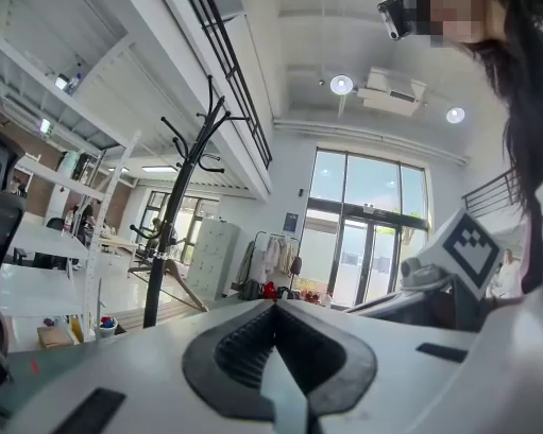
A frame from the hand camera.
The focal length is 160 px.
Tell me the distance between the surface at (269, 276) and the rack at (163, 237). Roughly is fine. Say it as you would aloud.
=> three hundred thirty-one centimetres
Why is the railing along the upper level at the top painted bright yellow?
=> It isn't yellow; it's black.
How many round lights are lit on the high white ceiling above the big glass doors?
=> Two.
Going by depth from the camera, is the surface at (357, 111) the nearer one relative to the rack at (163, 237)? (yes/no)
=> no
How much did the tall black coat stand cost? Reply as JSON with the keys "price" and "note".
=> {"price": null, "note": "The photo doesn't show what the coat stand cost."}
